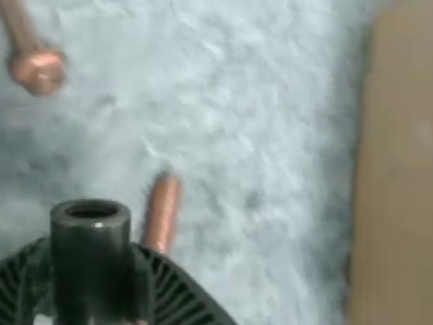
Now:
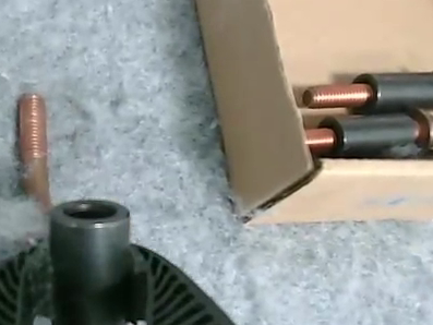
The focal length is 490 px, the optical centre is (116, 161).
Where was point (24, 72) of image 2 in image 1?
[169, 147]
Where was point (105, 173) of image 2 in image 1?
[223, 277]
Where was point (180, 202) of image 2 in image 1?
out of view
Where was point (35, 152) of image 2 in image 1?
[163, 240]
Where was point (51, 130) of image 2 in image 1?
[182, 216]
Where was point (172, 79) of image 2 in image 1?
[316, 186]
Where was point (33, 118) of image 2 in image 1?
[166, 199]
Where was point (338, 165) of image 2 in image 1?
out of view
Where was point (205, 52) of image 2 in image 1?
[359, 166]
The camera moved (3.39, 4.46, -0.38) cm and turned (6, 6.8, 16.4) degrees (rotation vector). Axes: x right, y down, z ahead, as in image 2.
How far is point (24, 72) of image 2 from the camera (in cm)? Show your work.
Match in image 1: (169, 147)
Lens distortion: small
Corrected for the turn = (169, 147) rotated by (-6, -6.8, -16.4) degrees = (113, 192)
Shift in y = 192 − 72 = 120 px
Pixels from centre = 192 − 161 = 31 px
Depth = (focal length × move down − pixels from centre × move ahead) ÷ shift = (490 × 4.46 − 31 × (-0.38)) ÷ 120 = (2185.4 − (-11.78)) ÷ 120 = 2197.18 ÷ 120 = 18.3 cm
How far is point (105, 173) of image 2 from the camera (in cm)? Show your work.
Match in image 1: (223, 277)
Lens distortion: small
Corrected for the turn = (223, 277) rotated by (-6, -6.8, -16.4) degrees = (202, 301)
Shift in y = 301 − 173 = 128 px
Pixels from centre = 301 − 161 = 140 px
Depth = (focal length × move down − pixels from centre × move ahead) ÷ shift = (490 × 4.46 − 140 × (-0.38)) ÷ 128 = (2185.4 − (-53.2)) ÷ 128 = 2238.6 ÷ 128 = 17.5 cm
